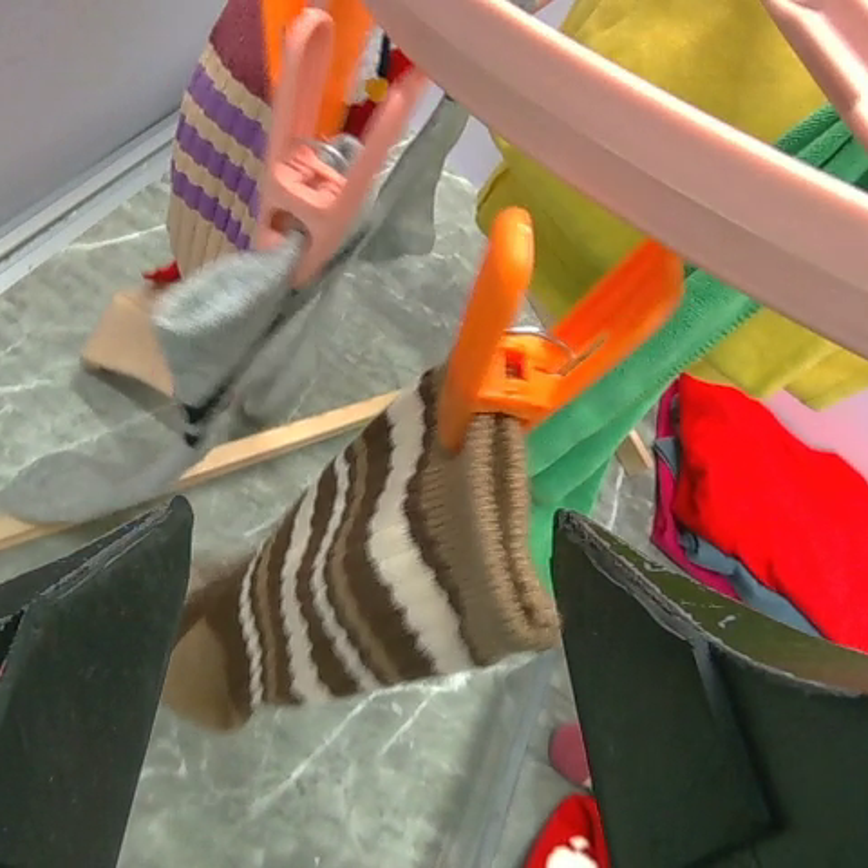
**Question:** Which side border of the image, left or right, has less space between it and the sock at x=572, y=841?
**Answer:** Right

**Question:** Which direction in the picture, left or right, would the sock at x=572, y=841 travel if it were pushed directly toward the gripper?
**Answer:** Left

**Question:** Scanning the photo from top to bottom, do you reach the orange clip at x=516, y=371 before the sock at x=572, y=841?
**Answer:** Yes

